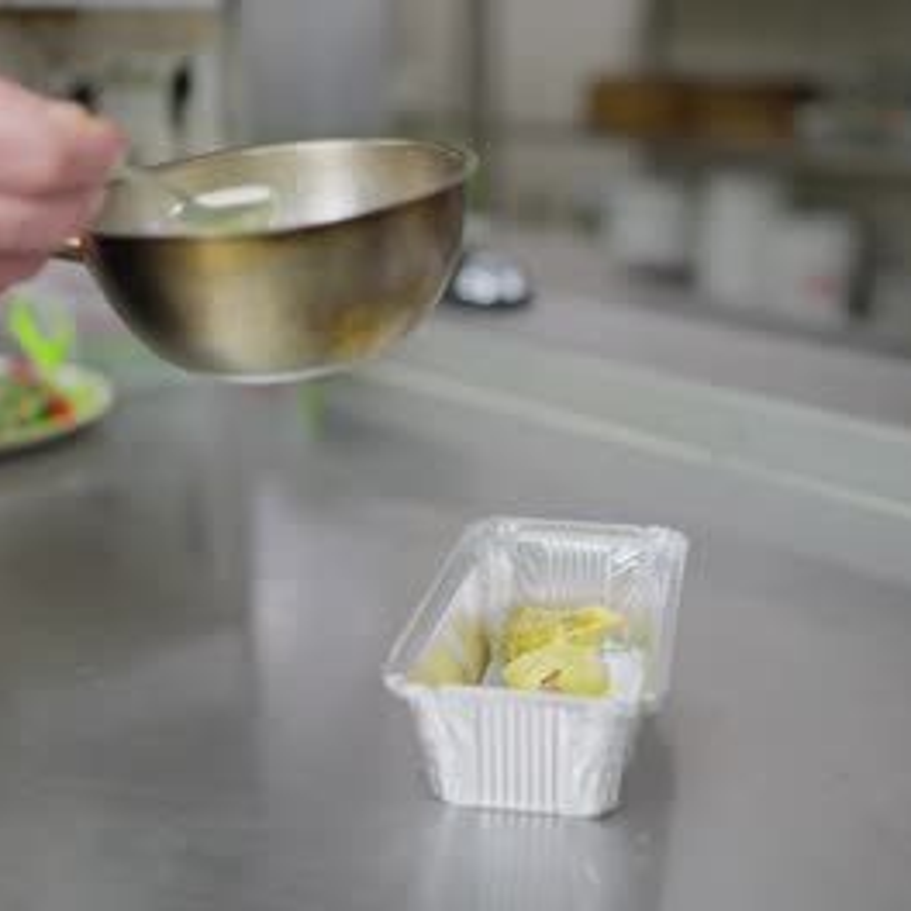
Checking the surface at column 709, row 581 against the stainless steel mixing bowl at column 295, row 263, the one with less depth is the stainless steel mixing bowl at column 295, row 263.
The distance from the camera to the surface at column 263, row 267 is 37.5 in.
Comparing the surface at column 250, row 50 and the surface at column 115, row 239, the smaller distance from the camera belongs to the surface at column 115, row 239.
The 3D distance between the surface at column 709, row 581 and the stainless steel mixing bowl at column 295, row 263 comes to 13.4 in.
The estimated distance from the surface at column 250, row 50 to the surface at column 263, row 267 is 31.2 in.
